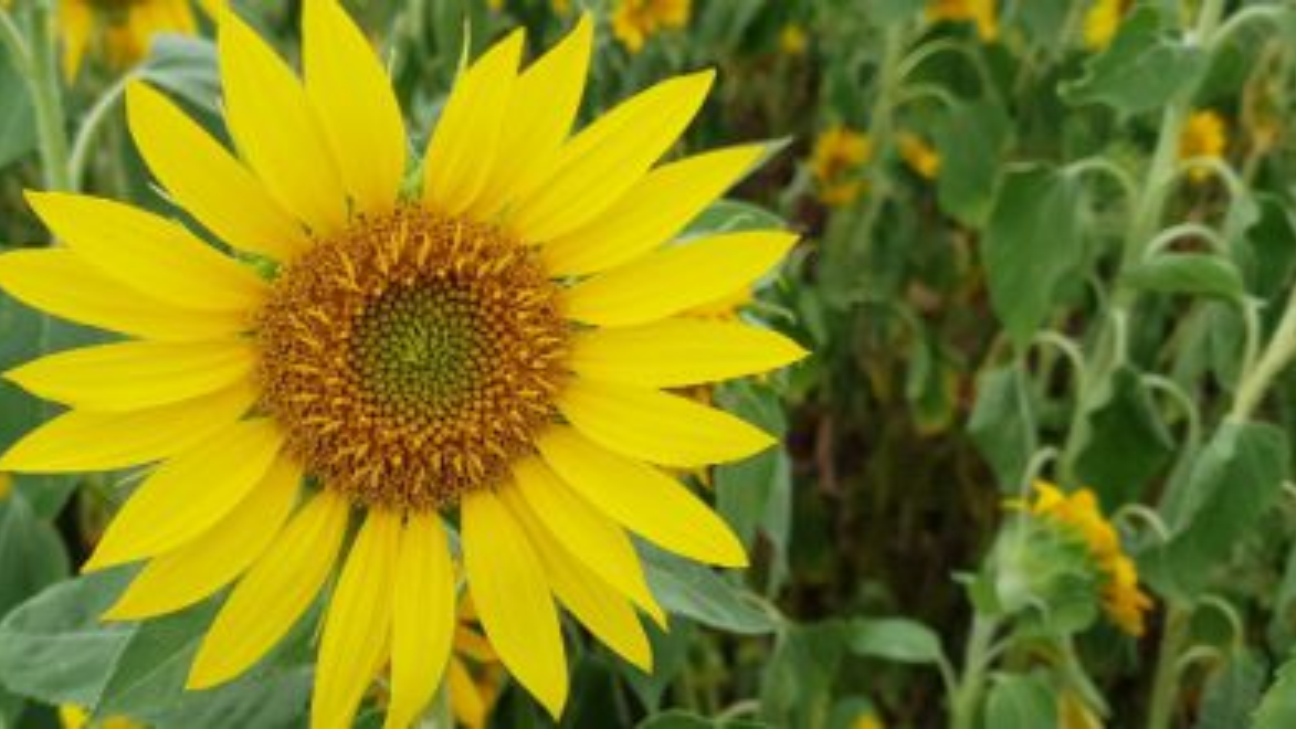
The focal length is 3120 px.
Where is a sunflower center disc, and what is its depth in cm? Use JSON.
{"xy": [412, 356], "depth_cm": 73.2}
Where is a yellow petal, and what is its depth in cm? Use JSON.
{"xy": [101, 296], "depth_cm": 69.3}
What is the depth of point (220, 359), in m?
0.716
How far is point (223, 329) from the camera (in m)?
0.715
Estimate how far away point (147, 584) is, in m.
0.700
